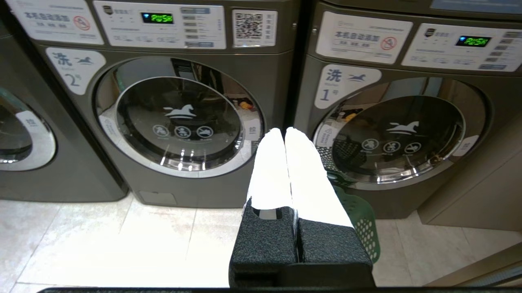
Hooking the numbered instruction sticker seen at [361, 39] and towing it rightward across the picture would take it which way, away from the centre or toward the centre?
Away from the centre
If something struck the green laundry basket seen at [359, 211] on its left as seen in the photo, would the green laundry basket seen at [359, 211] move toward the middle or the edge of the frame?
The edge
